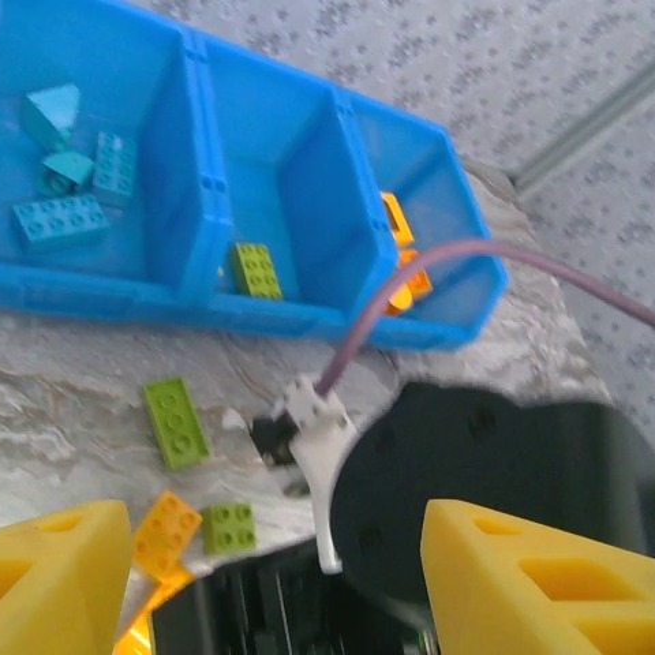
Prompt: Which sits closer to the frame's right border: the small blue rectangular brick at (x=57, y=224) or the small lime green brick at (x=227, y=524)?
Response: The small lime green brick.

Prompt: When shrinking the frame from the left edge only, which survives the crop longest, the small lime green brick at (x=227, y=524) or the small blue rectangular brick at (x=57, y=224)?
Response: The small lime green brick.

